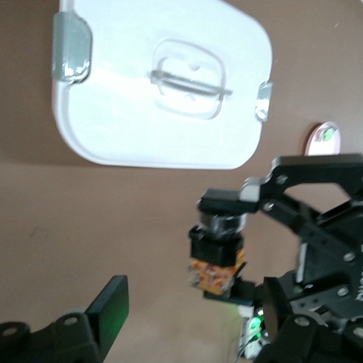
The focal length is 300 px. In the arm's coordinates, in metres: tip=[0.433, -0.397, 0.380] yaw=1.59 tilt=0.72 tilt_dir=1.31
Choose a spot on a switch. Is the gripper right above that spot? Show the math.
Switch: pixel (216, 262)
Spot straight below the gripper: (44, 178)
Error right in the picture ~ 0.036 m
Error up in the picture ~ -0.002 m
Picture right, in the arm's axes = (cos(yaw), sin(yaw)) = (cos(1.59), sin(1.59)) = (-0.019, 1.000)
Picture up, in the arm's axes = (-sin(yaw), cos(yaw)) = (-1.000, -0.019)
Move = error right * picture right + error up * picture up = 0.036 * (-0.019, 1.000) + (-0.002) * (-1.000, -0.019) = (0.001, 0.036) m
Goal = tip + move = (0.433, -0.397) + (0.001, 0.036) = (0.434, -0.361) m
Distance to move = sqrt(0.001**2 + 0.036**2) = 0.036 m
Lined up (within 0.02 m)? 0.036 >= 0.02, so no
